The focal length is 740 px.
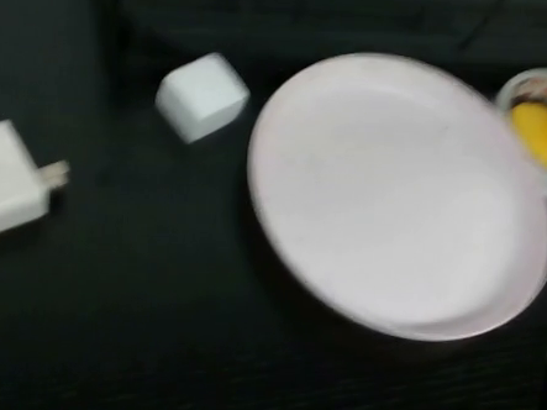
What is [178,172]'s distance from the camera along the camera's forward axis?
1.391 feet

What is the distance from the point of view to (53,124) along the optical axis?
418 millimetres

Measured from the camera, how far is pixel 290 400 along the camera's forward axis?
0.374 metres

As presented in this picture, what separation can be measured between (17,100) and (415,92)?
244mm

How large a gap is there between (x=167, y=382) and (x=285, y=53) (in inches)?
8.54

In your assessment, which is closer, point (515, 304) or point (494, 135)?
point (515, 304)

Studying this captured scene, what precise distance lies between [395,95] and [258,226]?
13.9 cm

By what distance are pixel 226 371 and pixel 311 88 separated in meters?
0.185

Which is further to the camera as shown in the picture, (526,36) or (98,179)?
(526,36)

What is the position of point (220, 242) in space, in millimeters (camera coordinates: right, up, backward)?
(-29, -21, -408)

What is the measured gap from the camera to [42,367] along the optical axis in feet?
1.152

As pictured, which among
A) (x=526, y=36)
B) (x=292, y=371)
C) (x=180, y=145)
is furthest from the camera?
(x=526, y=36)

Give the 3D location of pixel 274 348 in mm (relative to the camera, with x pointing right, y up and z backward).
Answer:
(1, -75, -385)

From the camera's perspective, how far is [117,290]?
0.379 m

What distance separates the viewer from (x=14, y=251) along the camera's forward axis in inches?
14.77

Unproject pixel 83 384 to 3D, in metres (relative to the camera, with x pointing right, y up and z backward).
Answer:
(-0.088, -0.084, -0.352)

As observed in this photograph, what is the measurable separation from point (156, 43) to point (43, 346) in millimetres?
184

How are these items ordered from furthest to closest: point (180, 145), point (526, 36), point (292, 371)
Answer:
point (526, 36) → point (180, 145) → point (292, 371)

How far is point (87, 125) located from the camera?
0.424m

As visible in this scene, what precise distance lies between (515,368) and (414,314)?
6.6 cm

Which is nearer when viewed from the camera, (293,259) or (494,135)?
(293,259)

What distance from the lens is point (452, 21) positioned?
530mm

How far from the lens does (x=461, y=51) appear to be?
0.509 m
